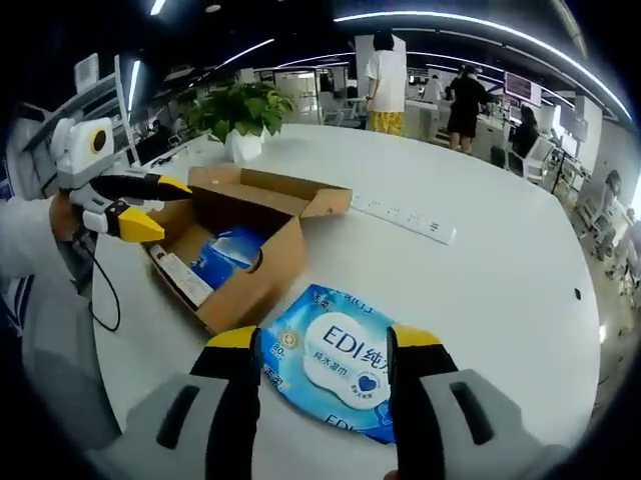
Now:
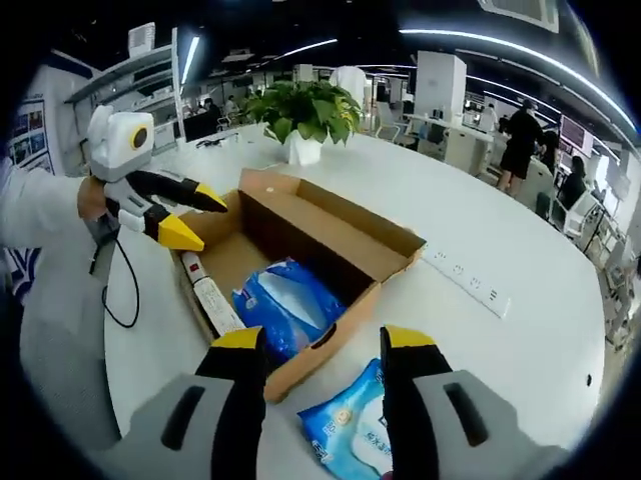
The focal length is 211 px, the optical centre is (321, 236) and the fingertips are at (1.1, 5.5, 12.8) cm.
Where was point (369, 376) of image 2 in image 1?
[307, 299]
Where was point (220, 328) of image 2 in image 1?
[183, 287]
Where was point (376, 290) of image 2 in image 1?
[295, 222]
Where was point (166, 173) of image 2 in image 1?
[129, 172]
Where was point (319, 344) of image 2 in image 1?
[253, 270]
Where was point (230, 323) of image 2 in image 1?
[188, 278]
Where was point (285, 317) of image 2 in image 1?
[231, 264]
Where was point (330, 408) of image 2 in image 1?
[272, 329]
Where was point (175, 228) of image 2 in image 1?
[136, 219]
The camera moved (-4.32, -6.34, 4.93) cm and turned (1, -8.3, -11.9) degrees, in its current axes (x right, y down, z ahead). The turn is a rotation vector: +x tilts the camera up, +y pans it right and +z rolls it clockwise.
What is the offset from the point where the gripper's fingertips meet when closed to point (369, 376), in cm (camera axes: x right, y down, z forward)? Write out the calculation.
Same point in image 1: (307, 299)
Lens distortion: too large to triangulate
Depth by eye ≈ 16.1 cm
Right of the camera ≈ 4.4 cm
Down from the camera ≈ 13.0 cm
From the fingertips = (right, down, depth) - fingertips = (4.4, 13.0, 16.1) - (1.1, 5.5, 12.8) = (3.3, 7.5, 3.3) cm
Is that point where the fingertips would close? no
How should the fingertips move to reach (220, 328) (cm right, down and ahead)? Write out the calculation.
Same point in image 1: (183, 287)
Lens distortion: too large to triangulate
Depth by eye ≈ 17.6 cm
Right of the camera ≈ -9.9 cm
Down from the camera ≈ 9.0 cm
From the fingertips = (right, down, depth) - fingertips = (-9.9, 9.0, 17.6) - (1.1, 5.5, 12.8) = (-11.0, 3.5, 4.8) cm
Is that point where the fingertips would close? no
